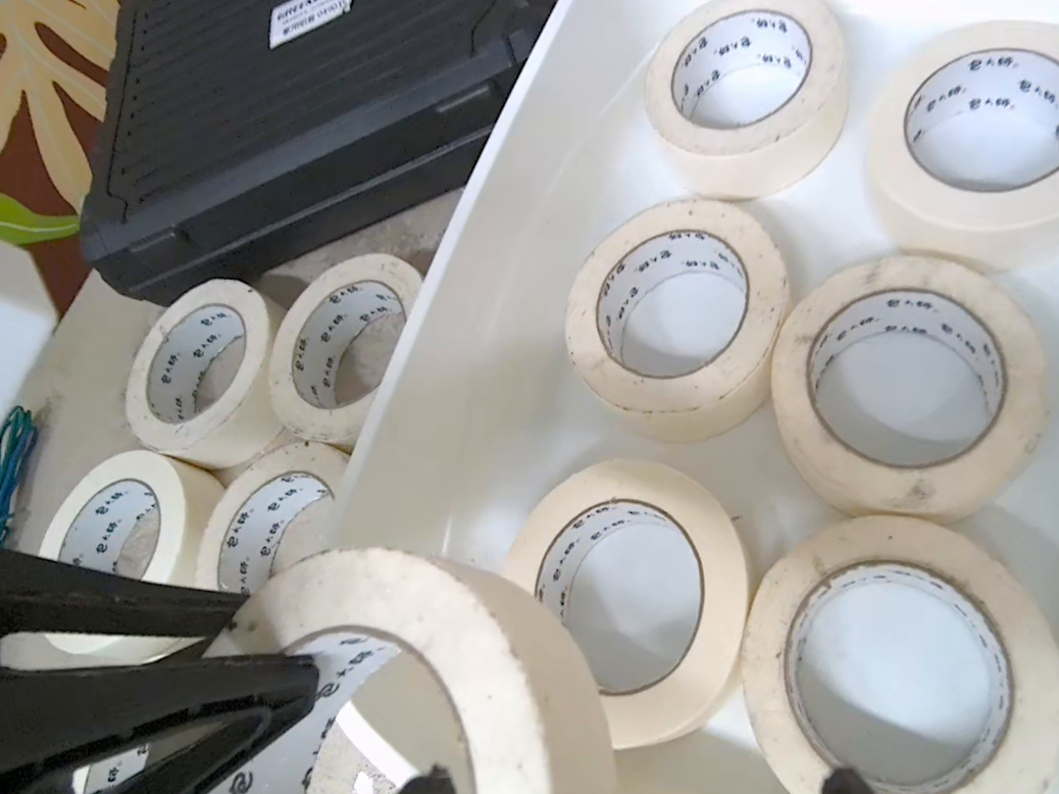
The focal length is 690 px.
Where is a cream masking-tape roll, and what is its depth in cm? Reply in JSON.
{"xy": [749, 66], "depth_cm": 43.4}
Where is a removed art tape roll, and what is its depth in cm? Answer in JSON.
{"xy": [620, 495], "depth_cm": 32.2}
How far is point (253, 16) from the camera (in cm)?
49.8
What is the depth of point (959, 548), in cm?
26.9
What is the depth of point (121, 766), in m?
0.16
